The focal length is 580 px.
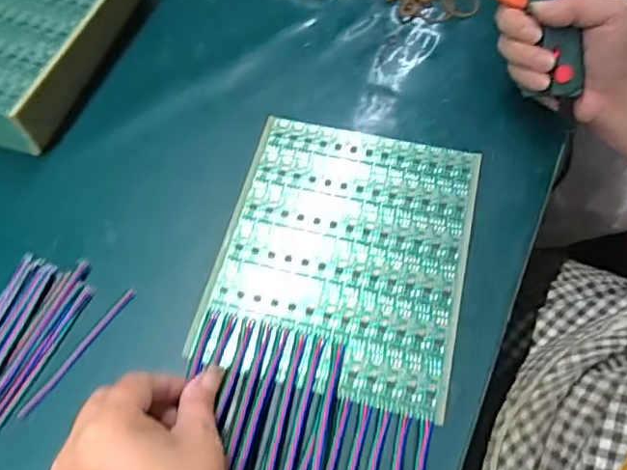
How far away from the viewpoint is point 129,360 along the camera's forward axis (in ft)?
1.292

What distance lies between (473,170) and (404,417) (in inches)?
7.25

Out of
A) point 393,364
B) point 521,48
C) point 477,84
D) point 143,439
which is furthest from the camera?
point 477,84

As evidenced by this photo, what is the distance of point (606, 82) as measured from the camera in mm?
407

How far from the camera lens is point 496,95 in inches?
18.06

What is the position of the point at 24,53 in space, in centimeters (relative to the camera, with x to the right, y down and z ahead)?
(-21.8, -13.7, 42.7)

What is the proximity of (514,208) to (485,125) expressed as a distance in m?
0.074

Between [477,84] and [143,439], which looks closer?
[143,439]

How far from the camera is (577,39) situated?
399 mm

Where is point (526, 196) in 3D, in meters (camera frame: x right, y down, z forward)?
(0.156, -0.029, 0.424)

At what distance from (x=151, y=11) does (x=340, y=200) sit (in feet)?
0.818

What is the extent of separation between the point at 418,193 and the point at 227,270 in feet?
0.484

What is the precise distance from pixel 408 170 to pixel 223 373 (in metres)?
0.195

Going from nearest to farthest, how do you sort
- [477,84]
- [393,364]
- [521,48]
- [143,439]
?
[143,439], [393,364], [521,48], [477,84]

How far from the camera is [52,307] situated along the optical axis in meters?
0.395

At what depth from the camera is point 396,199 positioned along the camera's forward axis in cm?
42.1

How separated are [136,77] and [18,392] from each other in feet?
0.842

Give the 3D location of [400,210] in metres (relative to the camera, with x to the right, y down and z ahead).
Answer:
(0.063, -0.018, 0.417)

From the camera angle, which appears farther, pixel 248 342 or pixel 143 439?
pixel 248 342

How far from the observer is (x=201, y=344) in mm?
381

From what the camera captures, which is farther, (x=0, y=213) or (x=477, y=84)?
(x=477, y=84)

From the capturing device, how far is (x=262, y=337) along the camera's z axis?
382 mm

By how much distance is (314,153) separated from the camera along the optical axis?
0.438 meters
